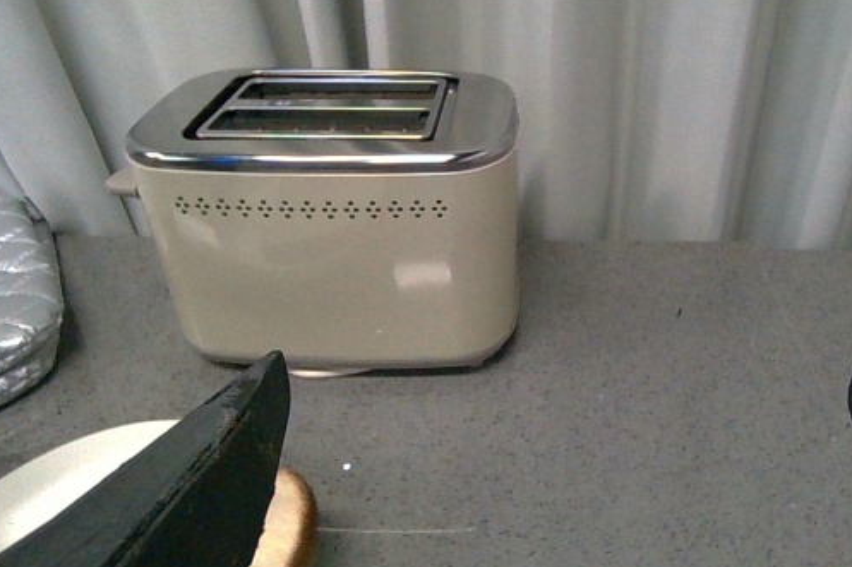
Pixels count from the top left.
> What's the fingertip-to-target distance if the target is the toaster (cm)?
33.3cm.
